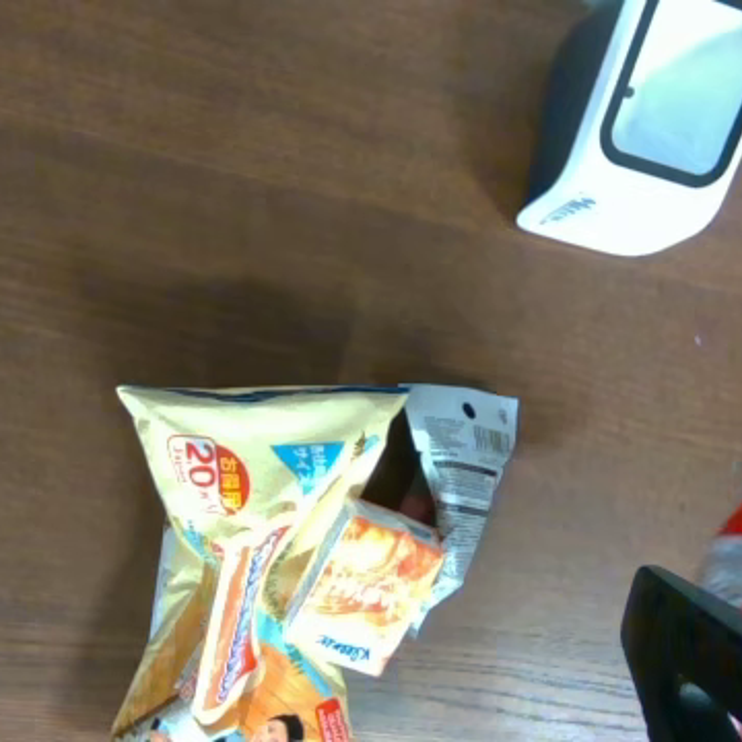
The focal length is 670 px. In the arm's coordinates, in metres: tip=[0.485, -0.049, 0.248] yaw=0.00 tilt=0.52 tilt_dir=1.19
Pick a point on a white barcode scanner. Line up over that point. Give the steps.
White barcode scanner: pixel (666, 62)
Spot straight below the gripper: (203, 464)
Error right in the picture ~ 0.214 m
Error up in the picture ~ 0.187 m
Picture right, in the arm's axes = (cos(yaw), sin(yaw)) = (cos(0.00), sin(0.00)) = (1.000, 0.000)
Picture up, in the arm's axes = (-sin(yaw), cos(yaw)) = (0.000, 1.000)
Move = error right * picture right + error up * picture up = 0.214 * (1.000, 0.000) + 0.187 * (0.000, 1.000) = (0.214, 0.187) m
Target = tip + move = (0.485, -0.049) + (0.214, 0.187) = (0.699, 0.138) m
Length of the move = sqrt(0.214**2 + 0.187**2) = 0.284 m
Lined up before moving (within 0.02 m)? 0.284 >= 0.02, so no
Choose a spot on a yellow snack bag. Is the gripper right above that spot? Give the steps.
Yellow snack bag: pixel (260, 454)
Spot straight below the gripper: (203, 464)
Error right in the picture ~ 0.024 m
Error up in the picture ~ 0.004 m
Picture right, in the arm's axes = (cos(yaw), sin(yaw)) = (cos(0.00), sin(0.00)) = (1.000, 0.000)
Picture up, in the arm's axes = (-sin(yaw), cos(yaw)) = (0.000, 1.000)
Move = error right * picture right + error up * picture up = 0.024 * (1.000, 0.000) + 0.004 * (0.000, 1.000) = (0.024, 0.004) m
Target = tip + move = (0.485, -0.049) + (0.024, 0.004) = (0.509, -0.045) m
Length of the move = sqrt(0.024**2 + 0.004**2) = 0.024 m
Lined up (within 0.02 m)? 0.024 >= 0.02, so no
